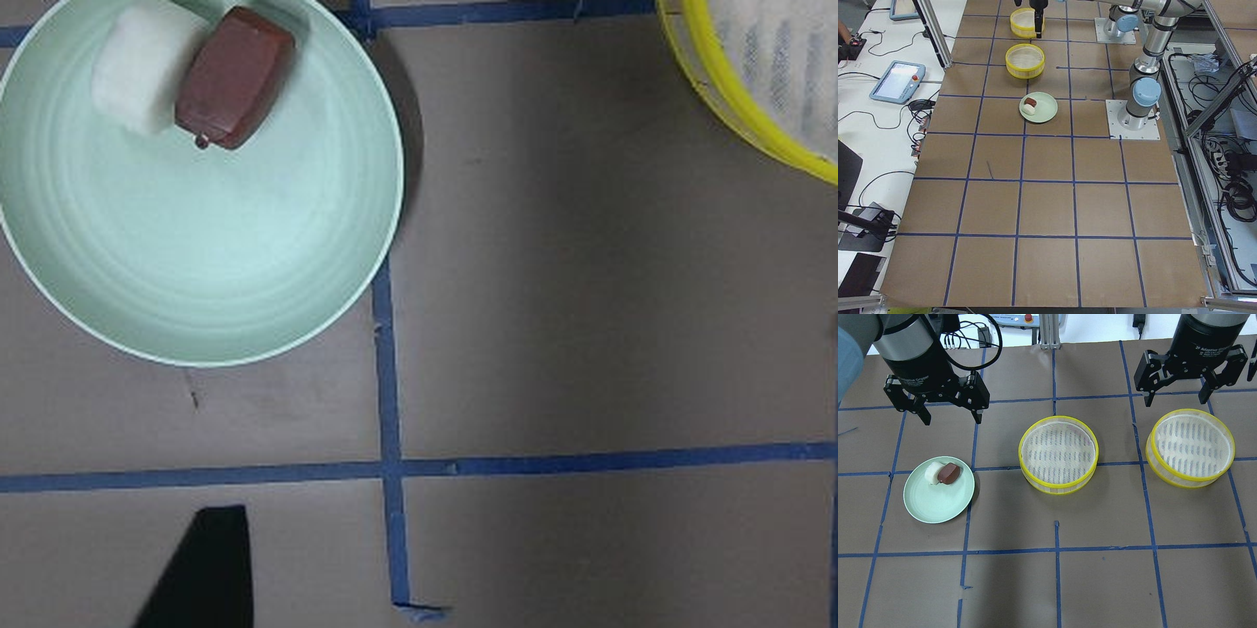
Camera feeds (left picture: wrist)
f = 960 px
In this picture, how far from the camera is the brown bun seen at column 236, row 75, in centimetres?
From where the picture was taken, the brown bun seen at column 236, row 75 is about 44.2 centimetres away.

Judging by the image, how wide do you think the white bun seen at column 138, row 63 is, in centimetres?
Measured across, the white bun seen at column 138, row 63 comes to 3.9 centimetres.

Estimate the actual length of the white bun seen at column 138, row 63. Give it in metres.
The length of the white bun seen at column 138, row 63 is about 0.062 metres.

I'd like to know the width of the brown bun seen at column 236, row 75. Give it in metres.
The brown bun seen at column 236, row 75 is roughly 0.041 metres across.

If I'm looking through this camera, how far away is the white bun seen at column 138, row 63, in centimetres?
From the lens, the white bun seen at column 138, row 63 is about 44.5 centimetres away.

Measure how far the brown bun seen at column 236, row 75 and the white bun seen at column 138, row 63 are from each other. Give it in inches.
The Euclidean distance from the brown bun seen at column 236, row 75 to the white bun seen at column 138, row 63 measures 1.8 inches.

